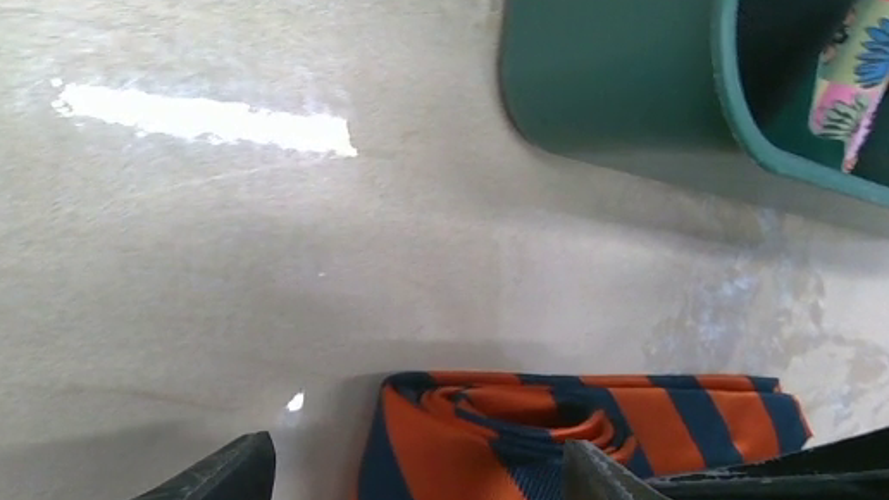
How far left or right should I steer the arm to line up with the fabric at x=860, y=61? 11.6 cm to the right
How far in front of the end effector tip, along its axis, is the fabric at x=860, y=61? 8.8 cm
